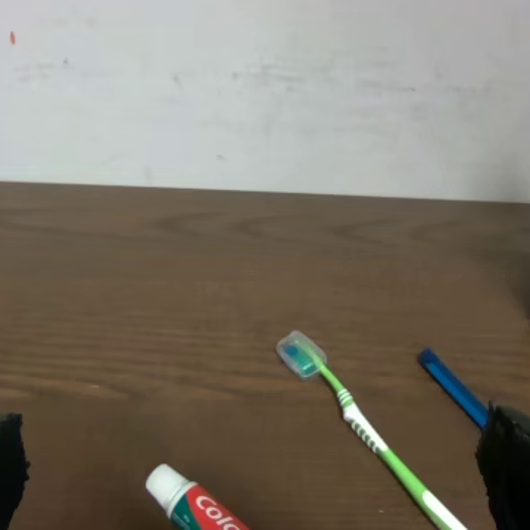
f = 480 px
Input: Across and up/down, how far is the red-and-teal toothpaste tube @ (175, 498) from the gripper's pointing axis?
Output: Left: 3.3 cm; down: 13.7 cm
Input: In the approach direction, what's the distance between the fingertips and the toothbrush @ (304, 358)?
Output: 21.1 cm
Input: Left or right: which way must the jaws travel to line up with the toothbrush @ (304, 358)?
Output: Right
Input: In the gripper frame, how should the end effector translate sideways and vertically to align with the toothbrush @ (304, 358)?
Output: Right: 4.4 cm; down: 14.0 cm
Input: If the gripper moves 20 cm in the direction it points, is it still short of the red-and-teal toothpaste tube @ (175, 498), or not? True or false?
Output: False
